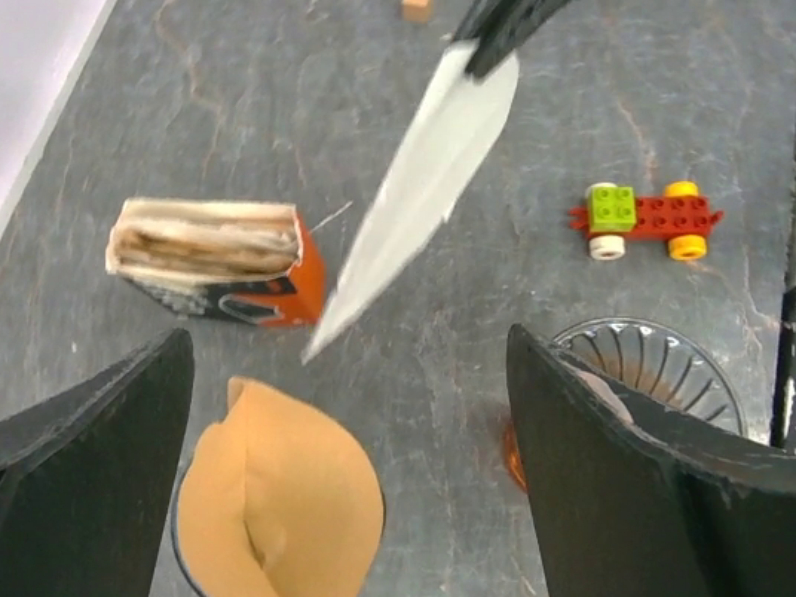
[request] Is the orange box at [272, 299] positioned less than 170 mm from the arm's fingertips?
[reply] No.
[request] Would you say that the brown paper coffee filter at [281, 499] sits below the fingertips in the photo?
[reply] Yes.
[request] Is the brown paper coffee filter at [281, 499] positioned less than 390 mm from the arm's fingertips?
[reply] Yes.
